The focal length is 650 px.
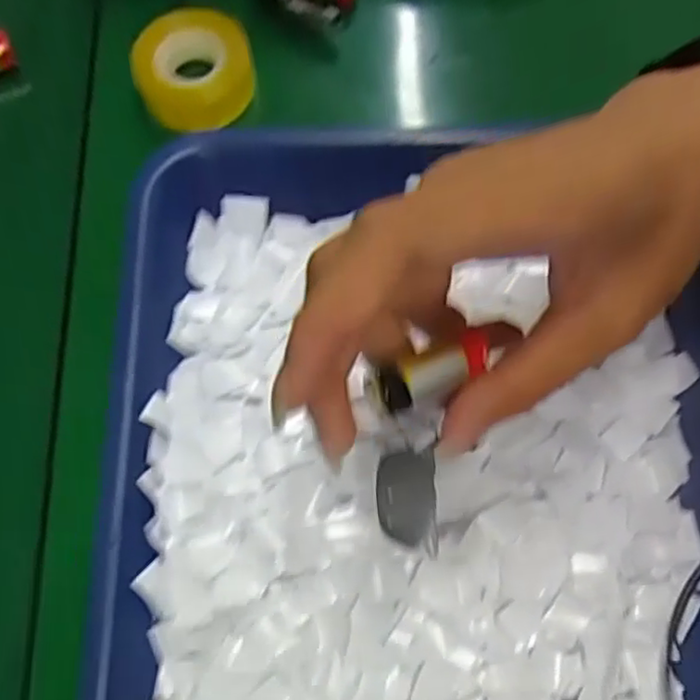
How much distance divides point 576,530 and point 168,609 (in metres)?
0.164

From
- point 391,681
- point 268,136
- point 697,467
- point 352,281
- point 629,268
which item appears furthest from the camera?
point 268,136

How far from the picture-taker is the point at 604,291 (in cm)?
18.2

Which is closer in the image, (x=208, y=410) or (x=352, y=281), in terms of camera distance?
(x=352, y=281)

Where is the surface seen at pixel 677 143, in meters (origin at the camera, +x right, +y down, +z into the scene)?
(0.087, -0.052, 0.186)

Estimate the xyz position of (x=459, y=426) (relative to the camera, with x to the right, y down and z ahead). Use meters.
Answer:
(0.033, 0.025, 0.192)

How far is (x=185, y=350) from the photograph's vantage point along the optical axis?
0.291m

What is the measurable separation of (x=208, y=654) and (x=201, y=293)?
159mm

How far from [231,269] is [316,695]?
191 mm

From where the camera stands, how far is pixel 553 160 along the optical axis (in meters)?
0.166

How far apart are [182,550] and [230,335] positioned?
0.096 m

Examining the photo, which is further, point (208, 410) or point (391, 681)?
point (208, 410)

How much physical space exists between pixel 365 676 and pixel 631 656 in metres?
0.105

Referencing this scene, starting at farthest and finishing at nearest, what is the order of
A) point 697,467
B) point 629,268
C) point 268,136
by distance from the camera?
point 268,136
point 697,467
point 629,268

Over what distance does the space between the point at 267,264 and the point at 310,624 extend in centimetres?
16.2

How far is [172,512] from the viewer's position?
24.9cm

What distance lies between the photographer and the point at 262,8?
1.211ft

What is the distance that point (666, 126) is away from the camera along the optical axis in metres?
0.189

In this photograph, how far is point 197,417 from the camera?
0.870 feet

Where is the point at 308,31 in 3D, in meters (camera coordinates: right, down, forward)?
(-0.021, -0.160, 0.379)

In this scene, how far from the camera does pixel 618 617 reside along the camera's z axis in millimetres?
242

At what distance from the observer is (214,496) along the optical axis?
25.1cm

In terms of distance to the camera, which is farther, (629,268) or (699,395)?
(699,395)
